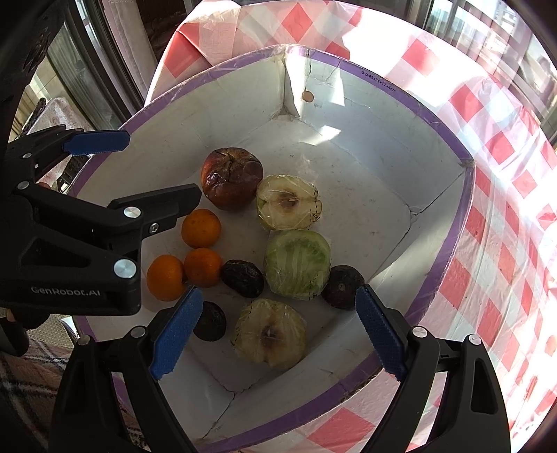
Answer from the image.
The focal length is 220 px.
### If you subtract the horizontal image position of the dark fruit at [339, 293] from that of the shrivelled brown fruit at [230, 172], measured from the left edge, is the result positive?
No

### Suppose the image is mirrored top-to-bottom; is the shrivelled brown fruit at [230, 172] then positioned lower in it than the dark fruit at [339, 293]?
Yes

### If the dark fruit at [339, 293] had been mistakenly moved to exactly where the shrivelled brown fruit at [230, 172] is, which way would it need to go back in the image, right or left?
Right

